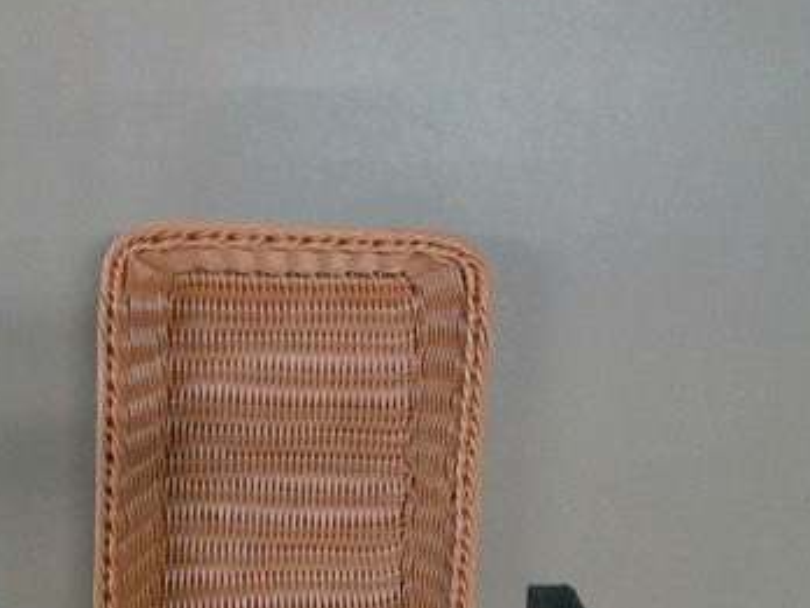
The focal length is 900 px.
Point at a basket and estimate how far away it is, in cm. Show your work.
Position in the image: (294, 376)
Opposite edges: (99, 482), (476, 487)
Size in pixels = √((476 - 99)² + (487 - 482)²) = 377 px
Actual size ≈ 24.1 cm
Depth = focal length · actual size / size in pixels = 900 · 24.1 / 377 = 57.5 cm
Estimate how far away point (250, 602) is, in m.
0.636
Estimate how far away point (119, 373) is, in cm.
57.2
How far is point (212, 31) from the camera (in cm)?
59.9
